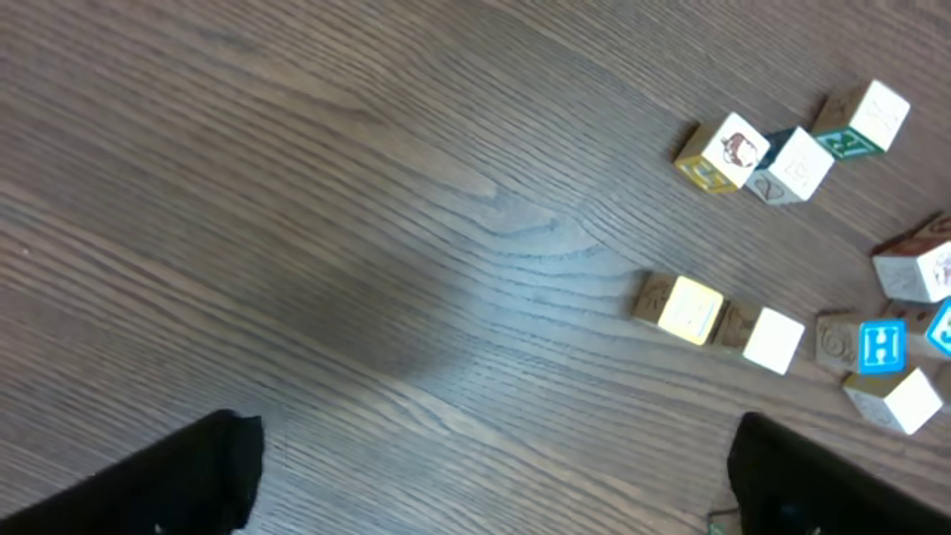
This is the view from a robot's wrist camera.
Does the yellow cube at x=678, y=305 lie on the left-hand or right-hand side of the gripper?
right
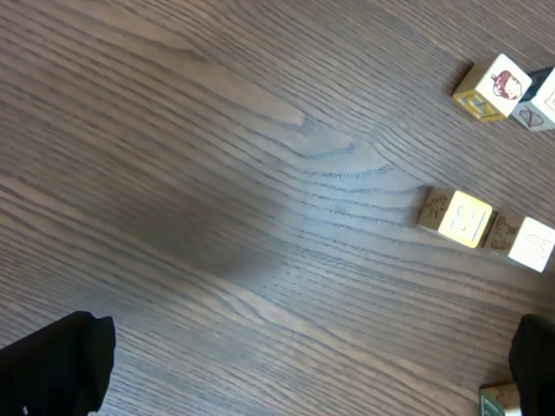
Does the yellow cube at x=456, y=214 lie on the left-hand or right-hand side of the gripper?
right
